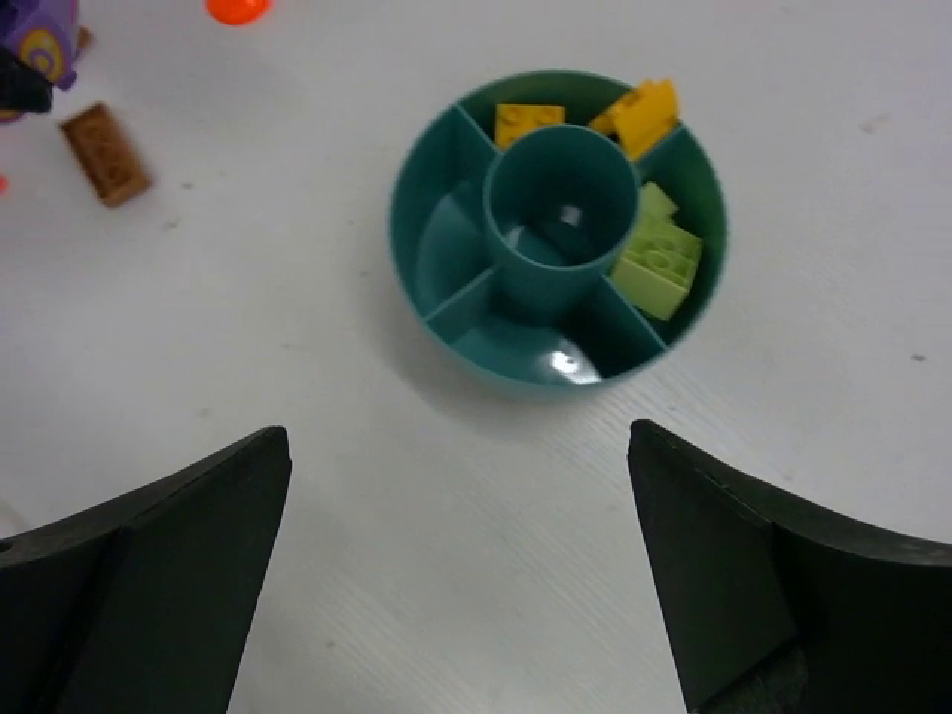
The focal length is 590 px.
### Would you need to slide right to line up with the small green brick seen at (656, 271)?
Yes.

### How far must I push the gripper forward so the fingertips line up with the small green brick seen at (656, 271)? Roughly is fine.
11 centimetres from the fingertips.

